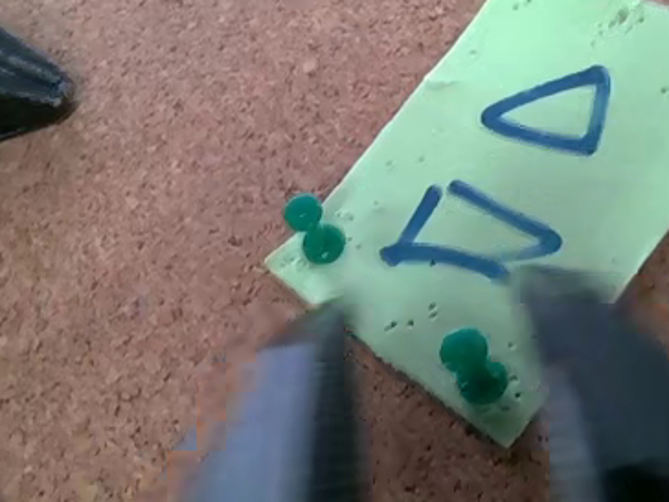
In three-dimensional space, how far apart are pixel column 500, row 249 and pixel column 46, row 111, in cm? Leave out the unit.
10.1
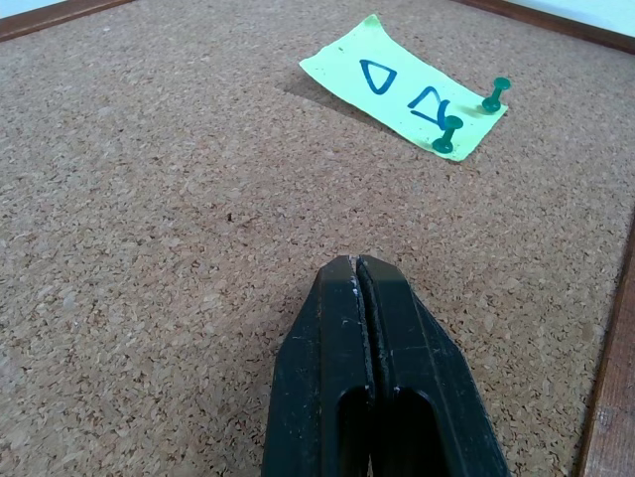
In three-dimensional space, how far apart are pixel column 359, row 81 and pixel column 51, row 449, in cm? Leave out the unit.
16.5
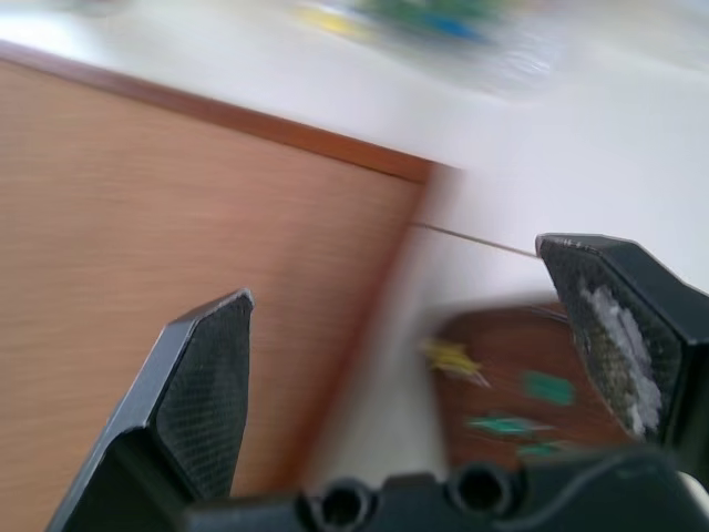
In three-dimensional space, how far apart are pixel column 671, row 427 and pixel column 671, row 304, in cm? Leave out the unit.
1.8
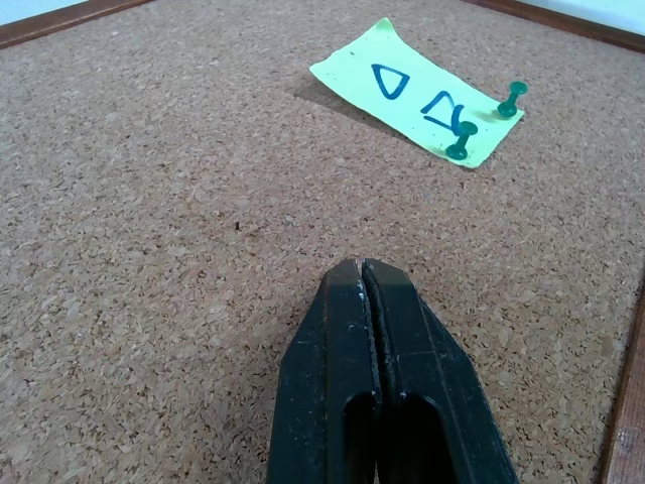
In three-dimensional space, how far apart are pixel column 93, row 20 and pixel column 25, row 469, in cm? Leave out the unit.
21.3
